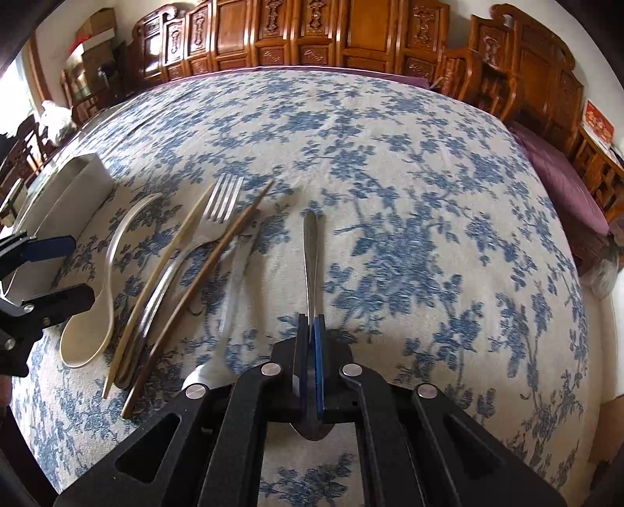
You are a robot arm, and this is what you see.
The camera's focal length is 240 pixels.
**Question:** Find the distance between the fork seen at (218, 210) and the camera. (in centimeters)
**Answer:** 17.7 cm.

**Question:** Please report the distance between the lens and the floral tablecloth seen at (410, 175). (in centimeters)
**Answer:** 19.8 cm.

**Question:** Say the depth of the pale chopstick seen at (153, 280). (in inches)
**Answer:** 5.7 in.

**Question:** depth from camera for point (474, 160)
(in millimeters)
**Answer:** 222 mm.

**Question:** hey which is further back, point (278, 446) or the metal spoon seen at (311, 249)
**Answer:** The metal spoon seen at (311, 249).

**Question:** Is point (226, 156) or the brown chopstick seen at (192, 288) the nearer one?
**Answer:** The brown chopstick seen at (192, 288).

